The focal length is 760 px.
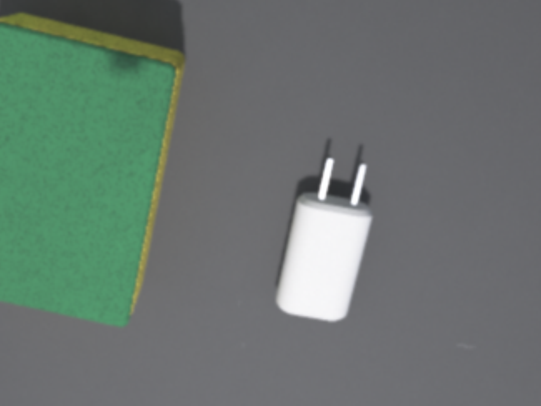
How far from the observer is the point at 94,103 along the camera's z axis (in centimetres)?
25.9

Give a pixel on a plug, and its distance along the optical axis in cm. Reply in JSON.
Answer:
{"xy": [323, 252], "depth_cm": 29.8}

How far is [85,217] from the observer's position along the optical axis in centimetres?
27.0

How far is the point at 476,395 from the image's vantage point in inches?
13.28

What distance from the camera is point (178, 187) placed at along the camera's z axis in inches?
12.11

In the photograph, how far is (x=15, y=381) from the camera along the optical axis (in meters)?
0.333

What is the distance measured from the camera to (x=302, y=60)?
29.4cm

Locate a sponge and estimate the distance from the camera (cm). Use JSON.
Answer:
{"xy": [65, 167], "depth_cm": 26.5}

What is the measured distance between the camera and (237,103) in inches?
11.75
